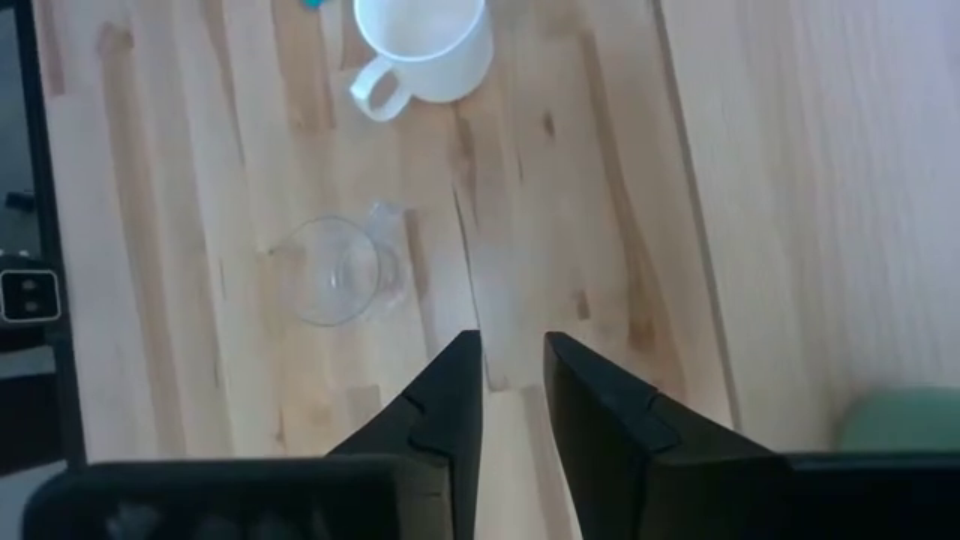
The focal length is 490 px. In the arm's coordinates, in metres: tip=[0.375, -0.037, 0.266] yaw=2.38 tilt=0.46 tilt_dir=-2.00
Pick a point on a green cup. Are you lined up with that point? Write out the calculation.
Green cup: at (900, 420)
Spot straight below the gripper: (547, 320)
Offset right in the image: about 0.140 m
Offset up in the image: about -0.034 m
Image right, in the arm's axes = (cos(yaw), sin(yaw)) = (cos(2.38), sin(2.38)) = (-0.724, 0.690)
Image up, in the arm's axes = (-sin(yaw), cos(yaw)) = (-0.690, -0.724)
Move = offset right * image right + offset up * image up = 0.140 * (-0.724, 0.690) + (-0.034) * (-0.690, -0.724) = (-0.078, 0.121) m
Target = tip + move = (0.375, -0.037) + (-0.078, 0.121) = (0.297, 0.084) m
Length of the move = sqrt((-0.078)^2 + 0.121^2) = 0.144 m
Lined up (within 0.02 m)? 0.144 >= 0.02, so no
